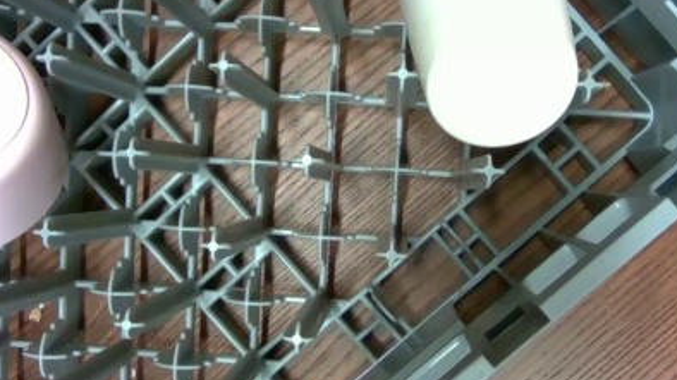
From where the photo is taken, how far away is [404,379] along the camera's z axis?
258 millimetres

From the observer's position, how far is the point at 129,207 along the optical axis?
0.32 metres

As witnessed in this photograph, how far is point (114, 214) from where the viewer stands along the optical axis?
0.997 ft

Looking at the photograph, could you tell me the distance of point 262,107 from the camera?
0.31m

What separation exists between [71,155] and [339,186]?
154 millimetres

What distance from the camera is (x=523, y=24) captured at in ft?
0.66

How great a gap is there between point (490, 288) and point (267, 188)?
5.43 inches

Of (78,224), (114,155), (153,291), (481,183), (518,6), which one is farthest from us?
(153,291)

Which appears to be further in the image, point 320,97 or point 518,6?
point 320,97

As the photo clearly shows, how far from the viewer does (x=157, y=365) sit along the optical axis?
333 mm

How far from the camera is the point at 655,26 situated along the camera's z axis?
249 millimetres

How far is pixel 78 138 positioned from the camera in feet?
1.07

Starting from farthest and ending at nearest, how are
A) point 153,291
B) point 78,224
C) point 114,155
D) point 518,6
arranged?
point 153,291 > point 114,155 > point 78,224 > point 518,6

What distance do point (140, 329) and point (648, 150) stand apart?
0.26m

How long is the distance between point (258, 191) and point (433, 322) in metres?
0.12

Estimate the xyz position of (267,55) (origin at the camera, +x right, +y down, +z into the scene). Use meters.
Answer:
(-0.039, -0.074, 0.314)

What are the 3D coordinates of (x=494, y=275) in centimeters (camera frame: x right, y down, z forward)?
(8.6, 4.8, 30.3)

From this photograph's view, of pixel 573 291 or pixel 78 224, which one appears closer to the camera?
pixel 573 291

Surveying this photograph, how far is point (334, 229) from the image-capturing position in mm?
324

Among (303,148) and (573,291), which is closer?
(573,291)

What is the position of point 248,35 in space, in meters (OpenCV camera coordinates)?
(-0.051, -0.089, 0.328)

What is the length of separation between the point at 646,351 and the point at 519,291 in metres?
0.12

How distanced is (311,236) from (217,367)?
96mm
